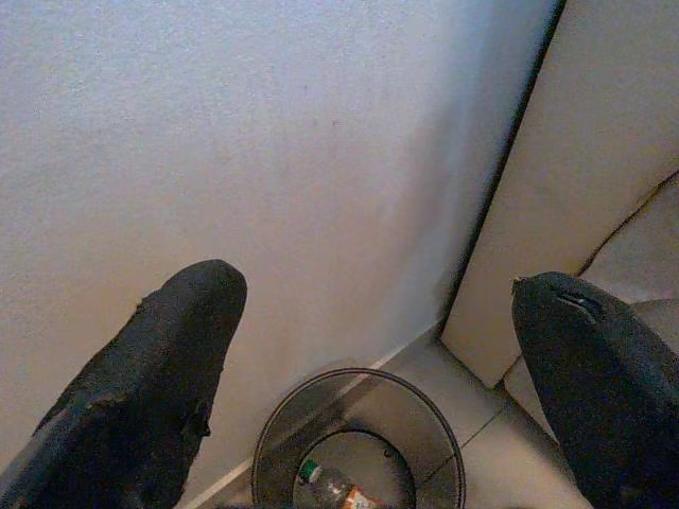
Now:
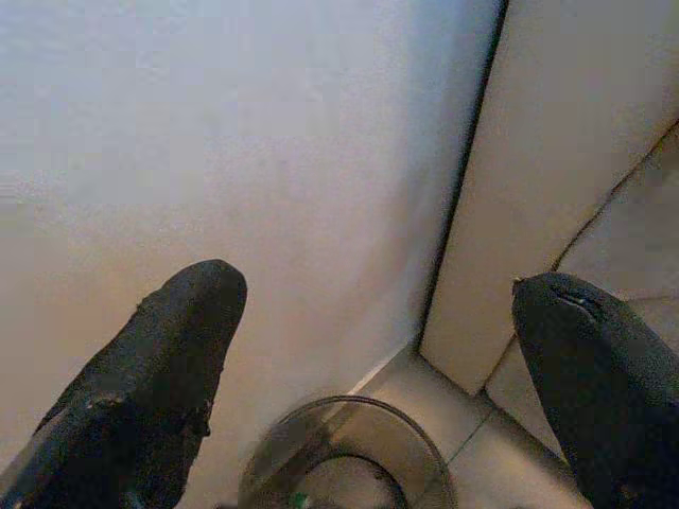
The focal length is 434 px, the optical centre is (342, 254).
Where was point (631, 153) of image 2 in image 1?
out of view
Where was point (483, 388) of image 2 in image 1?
[500, 381]
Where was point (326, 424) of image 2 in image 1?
[342, 397]
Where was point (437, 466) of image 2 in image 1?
[451, 447]
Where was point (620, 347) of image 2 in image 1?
on the gripper
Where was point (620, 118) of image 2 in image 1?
[676, 110]
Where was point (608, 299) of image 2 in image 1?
on the gripper
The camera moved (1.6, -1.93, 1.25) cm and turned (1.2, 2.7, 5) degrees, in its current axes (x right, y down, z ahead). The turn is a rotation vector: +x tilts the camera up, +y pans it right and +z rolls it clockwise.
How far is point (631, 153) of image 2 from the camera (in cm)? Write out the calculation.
In image 1: out of view, so can't triangulate
Depth: about 34.4 cm
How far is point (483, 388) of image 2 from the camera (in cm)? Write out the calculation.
In image 1: (500, 381)
Lens distortion: small
With the camera's turn undone = (500, 381) rotated by (-1.2, -2.7, -5) degrees = (489, 375)
Parallax in y = 375 - 388 = -13 px
Pixels from centre = 375 - 254 = 121 px
Depth = (focal length * move down - pixels from centre * move ahead) / parallax = (434 * (-1.93) - 121 * 1.25) / (-13) = (-837.62 - 151.25) / (-13) = -988.87 / (-13) = 76.1 cm
